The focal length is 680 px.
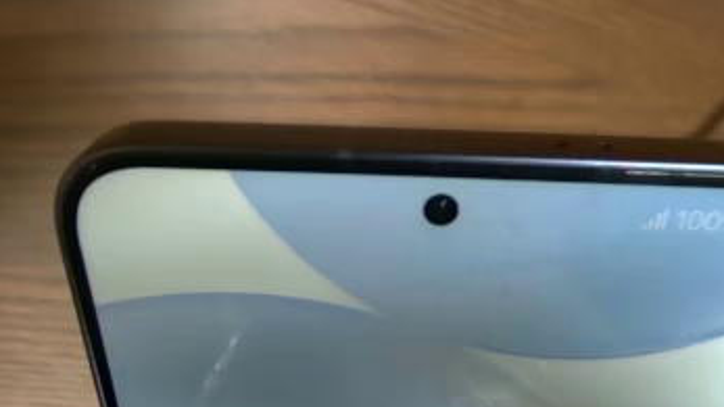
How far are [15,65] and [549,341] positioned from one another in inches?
8.93

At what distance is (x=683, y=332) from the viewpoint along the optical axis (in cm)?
6.8

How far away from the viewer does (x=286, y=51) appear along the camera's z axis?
0.27m

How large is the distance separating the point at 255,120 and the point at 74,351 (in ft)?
0.39

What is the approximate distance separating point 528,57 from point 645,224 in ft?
0.86

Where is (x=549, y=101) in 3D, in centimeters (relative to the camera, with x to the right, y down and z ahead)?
(8.9, -4.8, 32.4)

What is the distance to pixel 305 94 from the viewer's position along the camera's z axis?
0.919 ft

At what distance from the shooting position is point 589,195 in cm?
6.2

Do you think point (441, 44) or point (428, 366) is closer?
point (428, 366)

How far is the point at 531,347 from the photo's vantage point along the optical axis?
6.9 centimetres

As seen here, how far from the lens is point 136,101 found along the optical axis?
0.844 feet

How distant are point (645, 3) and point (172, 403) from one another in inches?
12.57

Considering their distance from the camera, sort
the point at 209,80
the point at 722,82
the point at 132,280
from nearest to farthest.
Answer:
the point at 132,280, the point at 209,80, the point at 722,82

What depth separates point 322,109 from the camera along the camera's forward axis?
0.28 meters

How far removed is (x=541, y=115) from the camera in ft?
1.07

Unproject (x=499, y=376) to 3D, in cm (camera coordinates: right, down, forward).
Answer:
(1.5, 1.8, 7.0)

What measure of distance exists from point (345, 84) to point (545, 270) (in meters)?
0.23

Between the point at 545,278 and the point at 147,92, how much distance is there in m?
0.22

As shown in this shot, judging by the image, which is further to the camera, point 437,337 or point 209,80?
point 209,80

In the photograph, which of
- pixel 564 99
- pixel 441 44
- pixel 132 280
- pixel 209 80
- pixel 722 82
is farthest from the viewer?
pixel 722 82

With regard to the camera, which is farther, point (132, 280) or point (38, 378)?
point (38, 378)

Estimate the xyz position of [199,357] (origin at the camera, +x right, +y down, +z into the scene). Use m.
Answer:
(-0.017, 0.016, 0.071)

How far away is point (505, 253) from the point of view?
6.4cm
